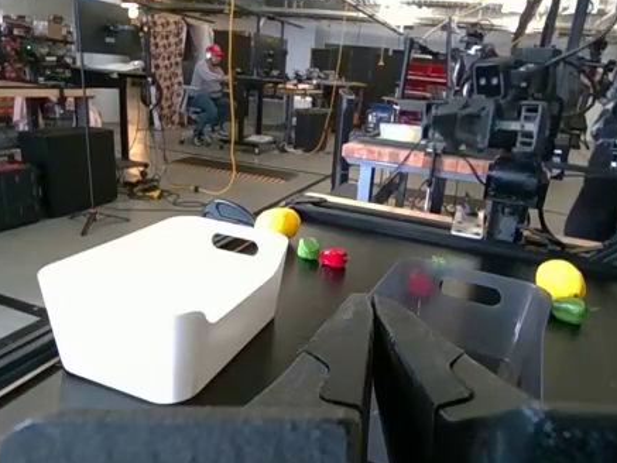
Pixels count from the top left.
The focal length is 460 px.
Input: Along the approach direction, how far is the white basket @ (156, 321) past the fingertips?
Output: Approx. 174 millimetres.
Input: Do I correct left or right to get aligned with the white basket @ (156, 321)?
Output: Left.
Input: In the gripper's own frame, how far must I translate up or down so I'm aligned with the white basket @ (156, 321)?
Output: Down 102 millimetres.
